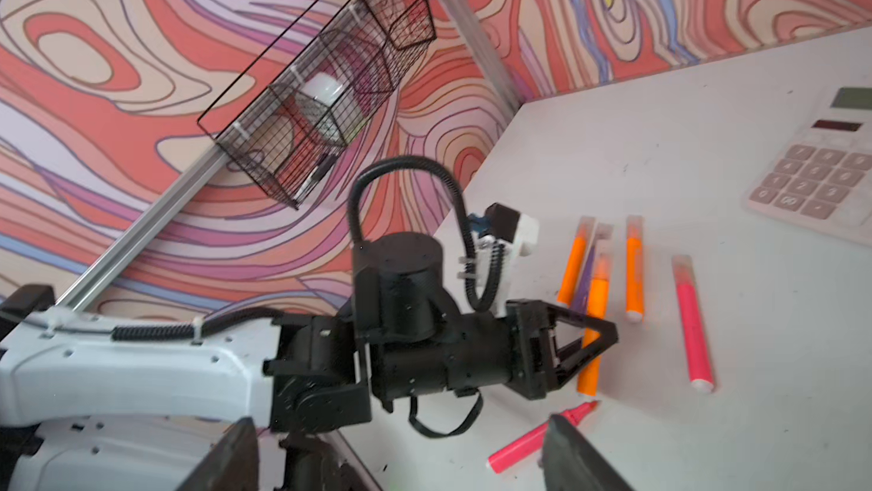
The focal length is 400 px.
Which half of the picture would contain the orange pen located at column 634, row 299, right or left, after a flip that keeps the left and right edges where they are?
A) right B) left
A) right
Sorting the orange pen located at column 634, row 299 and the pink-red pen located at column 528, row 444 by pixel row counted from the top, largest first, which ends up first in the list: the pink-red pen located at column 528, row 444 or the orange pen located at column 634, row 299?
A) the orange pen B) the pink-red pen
B) the pink-red pen
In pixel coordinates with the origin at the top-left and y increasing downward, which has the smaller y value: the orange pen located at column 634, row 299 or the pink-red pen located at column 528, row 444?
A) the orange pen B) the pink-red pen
A) the orange pen
